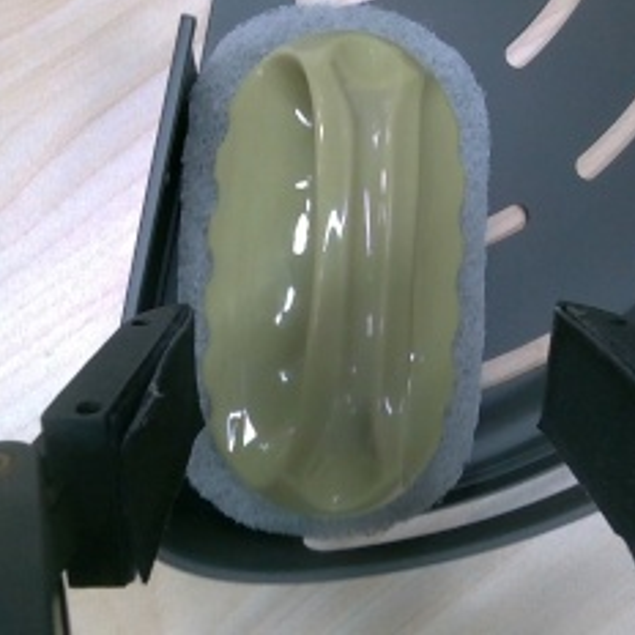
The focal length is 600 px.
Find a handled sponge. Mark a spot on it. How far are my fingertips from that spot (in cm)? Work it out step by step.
Where the fingertips would meet: pixel (365, 346), depth ≈ 11.4 cm
Handled sponge: pixel (338, 272), depth ≈ 13.2 cm
Forward = object depth − fingertip depth = 13.2 − 11.4 = 1.8 cm
Right of the fingertips ≈ -0.5 cm
Down from the fingertips ≈ -1.5 cm
Distance = √(forward² + right² + down²) = √(1.8² + (-0.5)² + (-1.5)²) = 2.4 cm
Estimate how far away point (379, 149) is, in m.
0.134
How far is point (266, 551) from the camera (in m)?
0.142
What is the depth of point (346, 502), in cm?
13.8
